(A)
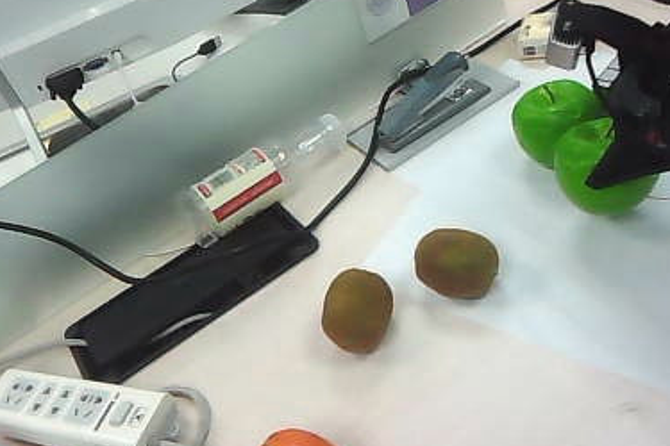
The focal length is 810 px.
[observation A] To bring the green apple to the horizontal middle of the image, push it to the left.
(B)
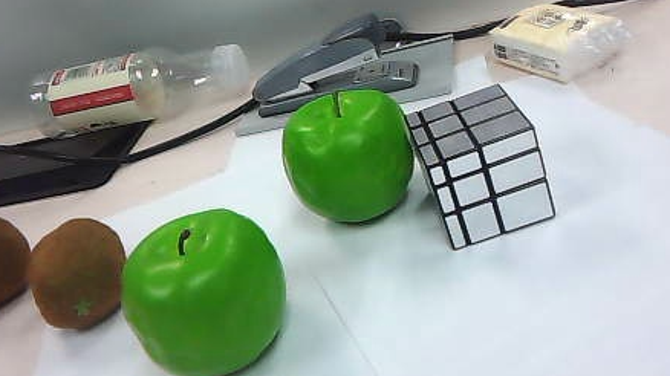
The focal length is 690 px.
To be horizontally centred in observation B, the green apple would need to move right.
